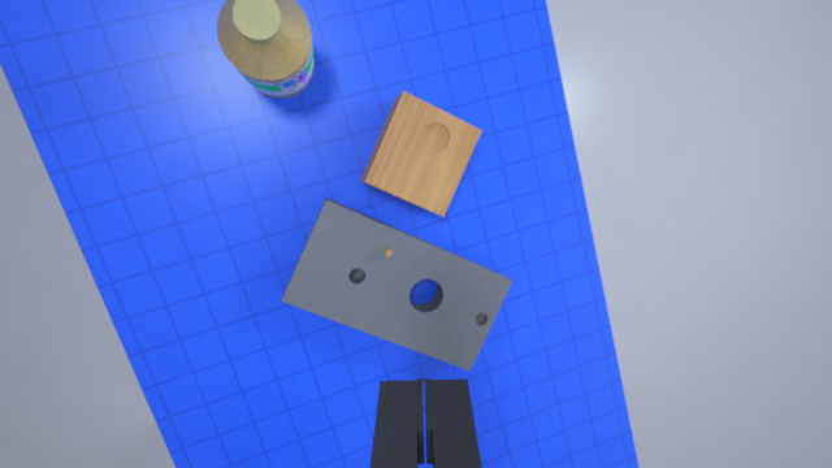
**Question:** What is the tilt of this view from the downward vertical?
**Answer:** 14°.

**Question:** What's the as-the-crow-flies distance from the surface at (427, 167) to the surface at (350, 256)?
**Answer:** 0.11 meters.

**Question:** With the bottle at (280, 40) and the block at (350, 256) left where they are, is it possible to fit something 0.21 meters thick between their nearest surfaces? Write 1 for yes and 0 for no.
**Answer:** 0

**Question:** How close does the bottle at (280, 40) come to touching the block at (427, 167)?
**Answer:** 0.08 meters.

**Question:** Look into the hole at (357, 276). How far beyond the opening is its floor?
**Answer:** 0.02 meters.

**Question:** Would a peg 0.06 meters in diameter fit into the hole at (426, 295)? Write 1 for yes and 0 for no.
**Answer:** 0

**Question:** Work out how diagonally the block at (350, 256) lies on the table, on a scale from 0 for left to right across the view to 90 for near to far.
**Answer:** 25°.

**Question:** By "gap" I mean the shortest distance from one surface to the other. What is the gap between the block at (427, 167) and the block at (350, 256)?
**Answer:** 0.03 meters.

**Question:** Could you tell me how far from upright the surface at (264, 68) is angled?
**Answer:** 37°.

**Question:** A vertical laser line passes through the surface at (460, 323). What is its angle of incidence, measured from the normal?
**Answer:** 0°.

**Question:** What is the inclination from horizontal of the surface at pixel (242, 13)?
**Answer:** 0°.

